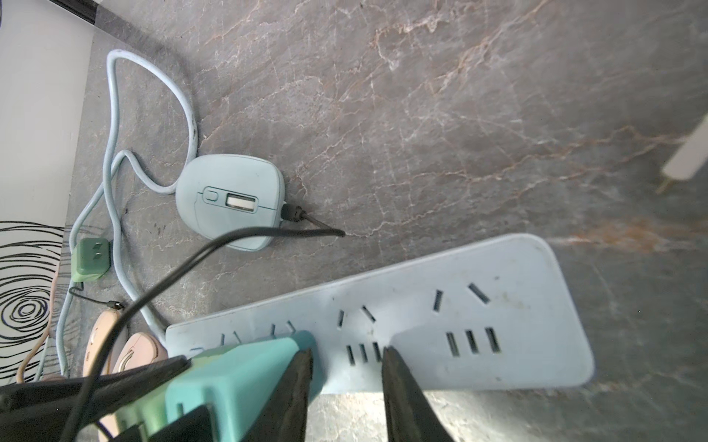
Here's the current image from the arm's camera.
Which direction, right or left as seen in the image, should the green plug be nudged to get it closer to the wireless mouse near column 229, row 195?
A. right
B. left

A.

If the arm must stay on the far side of the green plug from the wireless mouse, which side of the green plug should it be on, left or right?
A. left
B. right

A.

A robot must accept the correct claim about distance to the camera. Which does it accept: the wireless mouse is nearer or the green plug is nearer?
A. the green plug is nearer
B. the wireless mouse is nearer

B.

